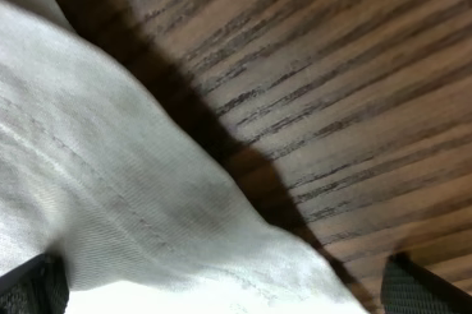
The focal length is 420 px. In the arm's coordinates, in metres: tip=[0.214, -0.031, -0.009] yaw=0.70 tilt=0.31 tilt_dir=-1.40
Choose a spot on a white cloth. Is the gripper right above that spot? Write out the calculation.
White cloth: at (5, 155)
Where the gripper would land: (224, 275)
Error right in the picture ≈ -0.041 m
Error up in the picture ≈ 0.034 m
Picture right, in the arm's axes = (cos(yaw), sin(yaw)) = (cos(0.70), sin(0.70)) = (0.765, 0.644)
Picture up, in the arm's axes = (-sin(yaw), cos(yaw)) = (-0.644, 0.765)
Move = error right × picture right + error up × picture up = -0.041 × (0.765, 0.644) + 0.034 × (-0.644, 0.765) = (-0.053, 0.000) m
Goal = tip + move = (0.214, -0.031) + (-0.053, 0.000) = (0.161, -0.031) m
Length of the move = √((-0.053)² + 0.000²) = 0.053 m
Lined up (within 0.02 m)? 0.053 ≥ 0.02, so no
